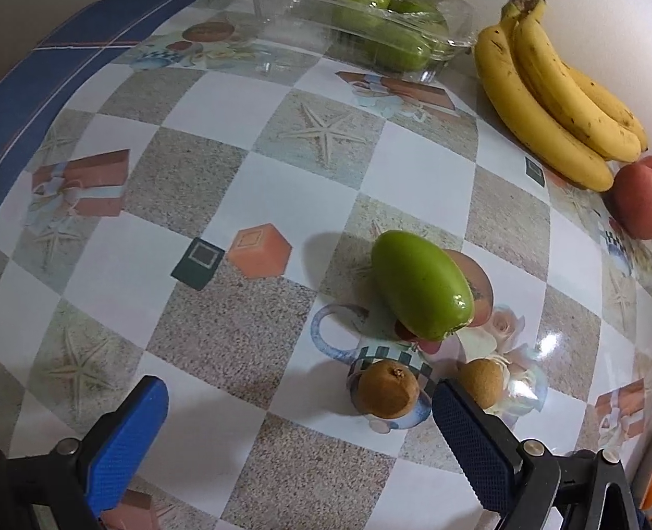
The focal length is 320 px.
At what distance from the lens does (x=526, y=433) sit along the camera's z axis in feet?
0.459

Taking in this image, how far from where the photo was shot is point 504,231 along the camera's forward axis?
178 millimetres

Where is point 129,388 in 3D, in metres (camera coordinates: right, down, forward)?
(-0.094, 0.059, 0.125)

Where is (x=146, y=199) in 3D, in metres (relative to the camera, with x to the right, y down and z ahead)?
(-0.101, -0.039, 0.159)

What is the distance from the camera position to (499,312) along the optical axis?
6.36 inches

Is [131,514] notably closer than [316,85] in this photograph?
Yes

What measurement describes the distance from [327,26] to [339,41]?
0.024m

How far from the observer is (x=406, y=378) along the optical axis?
124 millimetres

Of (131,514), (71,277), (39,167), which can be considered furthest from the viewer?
(39,167)

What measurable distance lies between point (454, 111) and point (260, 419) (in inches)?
9.67

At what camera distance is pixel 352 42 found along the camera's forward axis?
22.0 cm

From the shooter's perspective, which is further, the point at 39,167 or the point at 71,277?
the point at 39,167

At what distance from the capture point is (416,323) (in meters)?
0.133

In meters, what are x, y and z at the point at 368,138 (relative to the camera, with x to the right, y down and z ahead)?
(0.028, -0.079, 0.188)

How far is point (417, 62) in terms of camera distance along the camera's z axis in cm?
20.4

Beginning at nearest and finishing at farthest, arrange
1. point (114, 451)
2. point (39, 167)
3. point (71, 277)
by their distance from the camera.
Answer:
1. point (114, 451)
2. point (71, 277)
3. point (39, 167)

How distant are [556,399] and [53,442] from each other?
0.968 ft

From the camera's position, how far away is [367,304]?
15.5 cm

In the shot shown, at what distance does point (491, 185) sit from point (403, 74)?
11.7cm

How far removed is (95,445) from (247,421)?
0.081 m

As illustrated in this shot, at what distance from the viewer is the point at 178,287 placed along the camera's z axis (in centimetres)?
14.6

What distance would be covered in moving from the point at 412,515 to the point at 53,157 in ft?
1.065
